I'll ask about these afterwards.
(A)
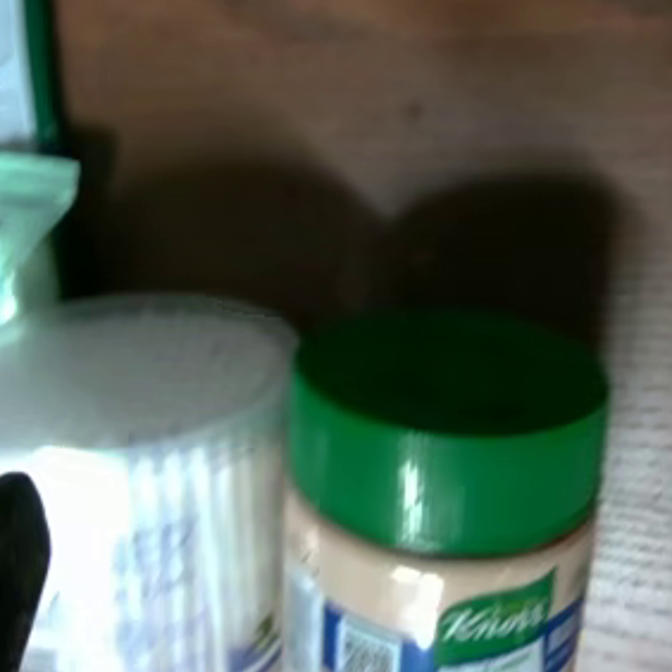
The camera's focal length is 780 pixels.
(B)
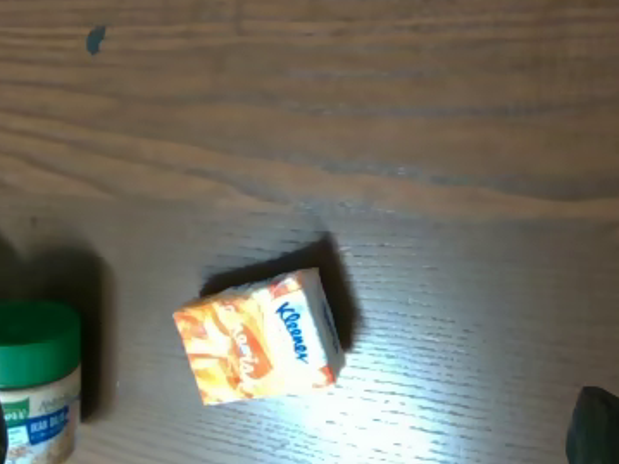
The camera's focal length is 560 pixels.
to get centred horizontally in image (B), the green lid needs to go right.
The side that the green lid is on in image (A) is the right.
